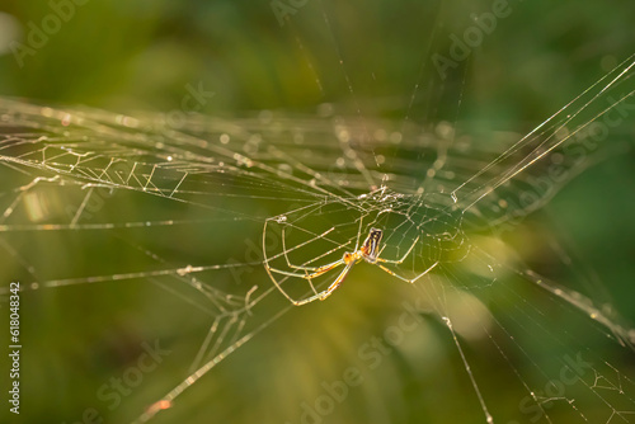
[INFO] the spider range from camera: 6.1 inches
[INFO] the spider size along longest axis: 1.0 inches
